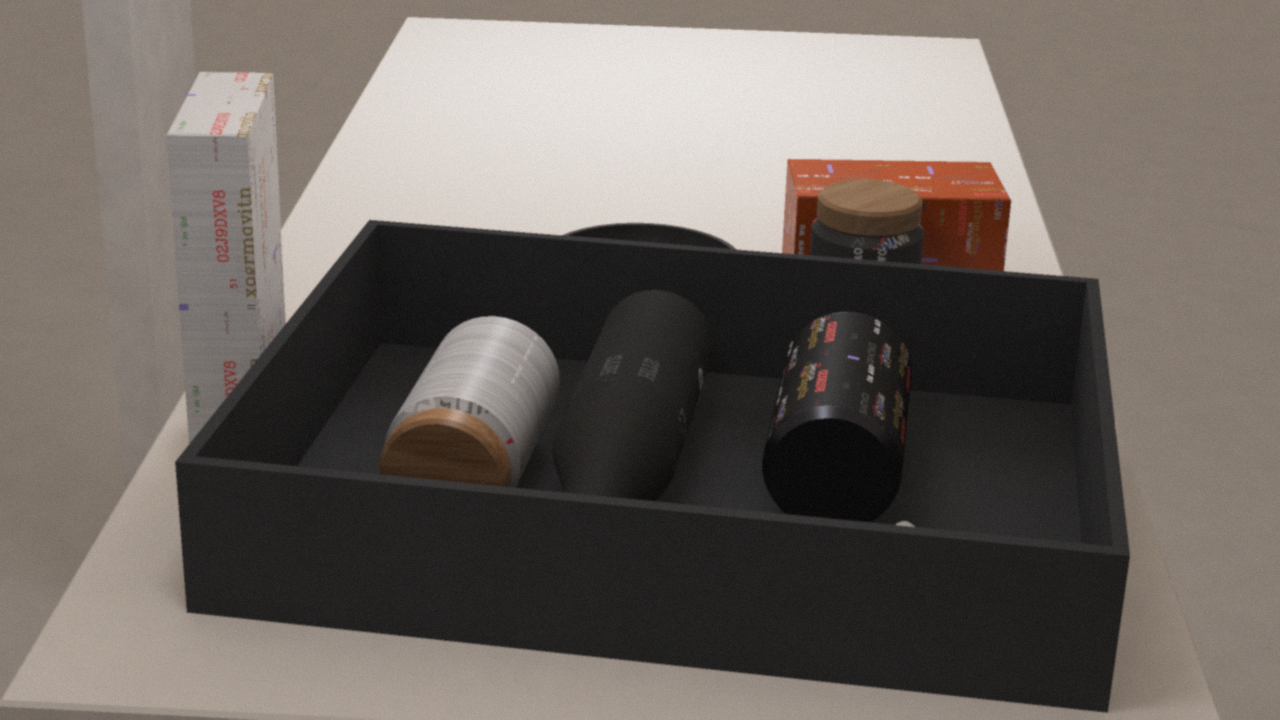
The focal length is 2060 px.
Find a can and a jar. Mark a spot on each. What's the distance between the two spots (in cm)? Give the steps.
Can: at (839, 420), depth: about 95.7 cm
Jar: at (475, 407), depth: about 95.7 cm
Offset in the image plane: about 16.9 cm
Depth offset = 95.7 - 95.7 = 0.0 cm
Straight-line distance = sqrt(offset in the image plane^2 + depth offset^2) = sqrt(16.9^2 + 0.0^2) = 16.9 cm
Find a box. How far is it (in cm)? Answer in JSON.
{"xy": [225, 233], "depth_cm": 96.0}
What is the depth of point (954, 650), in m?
0.856
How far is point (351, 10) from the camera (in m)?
4.992
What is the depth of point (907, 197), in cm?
114.7
